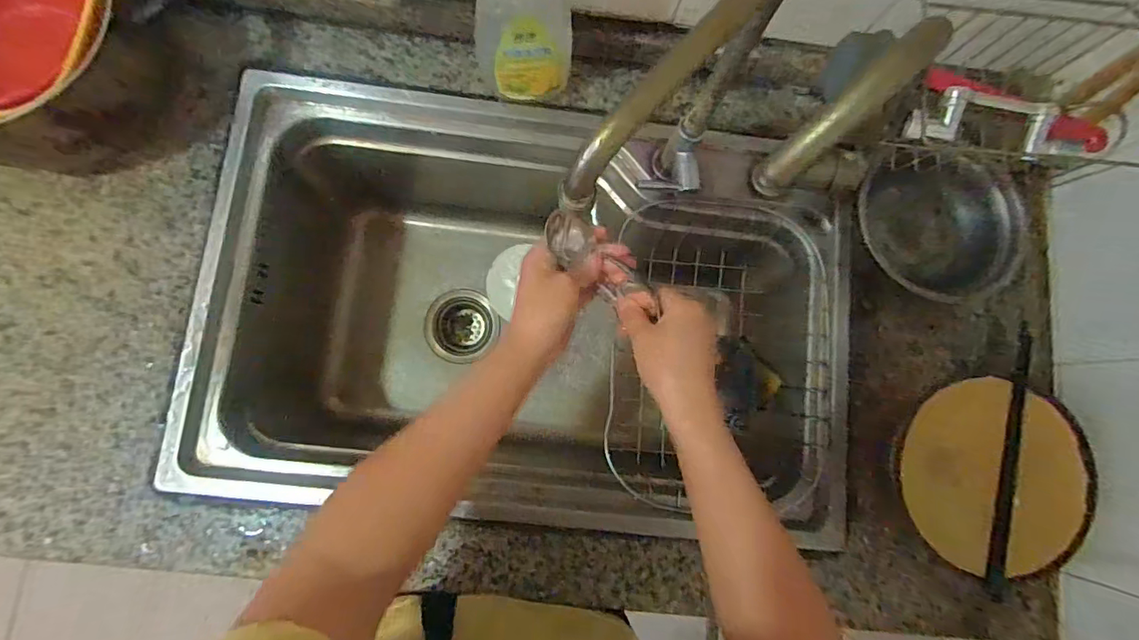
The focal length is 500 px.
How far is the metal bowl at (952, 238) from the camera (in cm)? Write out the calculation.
Opposite edges: (857, 221), (1028, 221)
Actual span ≈ 19.0 cm
Apparent span = 1028 - 857 = 171 px
Distance = focal length · actual span / apparent span = 500 · 19.0 / 171 = 55.6 cm
